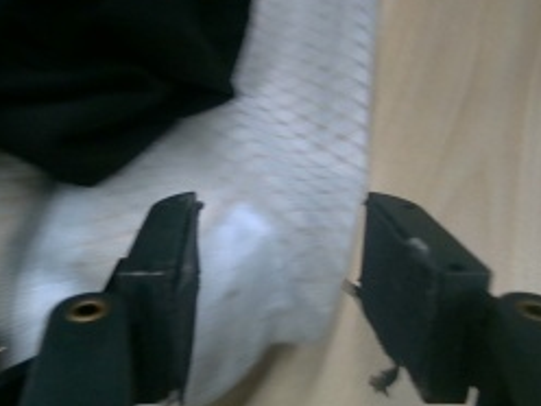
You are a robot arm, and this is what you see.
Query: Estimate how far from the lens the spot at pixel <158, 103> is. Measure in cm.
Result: Somewhere near 14.1cm.
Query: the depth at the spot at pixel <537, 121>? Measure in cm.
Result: Roughly 16.9cm from the viewpoint.
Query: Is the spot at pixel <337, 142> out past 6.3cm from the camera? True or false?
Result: true
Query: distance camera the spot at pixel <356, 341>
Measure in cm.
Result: About 12.5cm from the camera.
